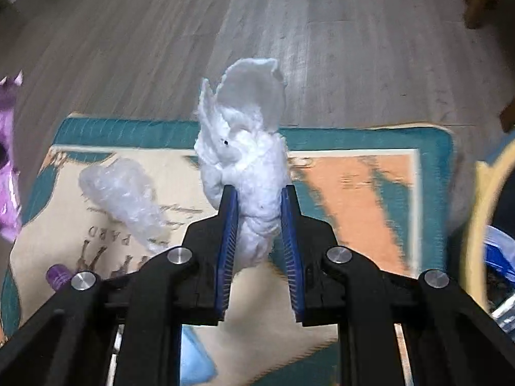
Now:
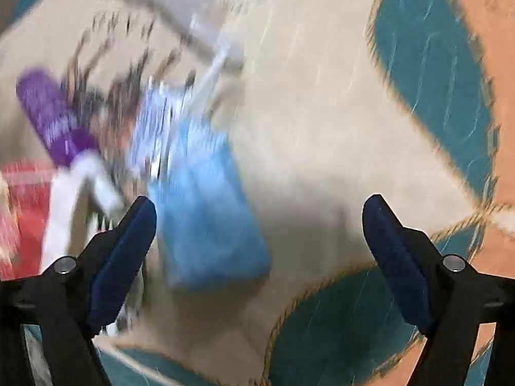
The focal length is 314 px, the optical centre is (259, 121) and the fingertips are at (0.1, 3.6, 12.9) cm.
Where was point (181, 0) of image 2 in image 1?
[141, 229]
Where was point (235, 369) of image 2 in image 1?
out of view
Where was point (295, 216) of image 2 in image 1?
[225, 343]
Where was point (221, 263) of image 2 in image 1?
[185, 372]
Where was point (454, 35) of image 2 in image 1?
[314, 219]
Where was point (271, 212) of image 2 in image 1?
[209, 341]
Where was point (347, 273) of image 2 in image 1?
[264, 373]
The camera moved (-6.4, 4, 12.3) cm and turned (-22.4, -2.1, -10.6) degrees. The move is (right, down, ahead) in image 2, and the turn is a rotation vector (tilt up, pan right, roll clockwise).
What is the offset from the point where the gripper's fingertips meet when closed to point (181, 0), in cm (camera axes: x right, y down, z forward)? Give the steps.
Same point in image 1: (141, 229)
Lens distortion: too large to triangulate
Depth by eye ≈ 17.2 cm
Right of the camera ≈ -4.6 cm
Down from the camera ≈ -7.1 cm
From the fingertips = (right, down, depth) - fingertips = (-4.6, -7.1, 17.2) - (0.1, 3.6, 12.9) = (-4.7, -10.7, 4.3) cm
Between the fingers? no
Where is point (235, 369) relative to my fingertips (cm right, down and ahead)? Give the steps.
Same point in image 1: out of view, so can't triangulate
Depth by eye ≈ 13.7 cm
Right of the camera ≈ -1.4 cm
Down from the camera ≈ 14.1 cm
From the fingertips = (right, down, depth) - fingertips = (-1.4, 14.1, 13.7) - (0.1, 3.6, 12.9) = (-1.5, 10.5, 0.8) cm
Between the fingers? no
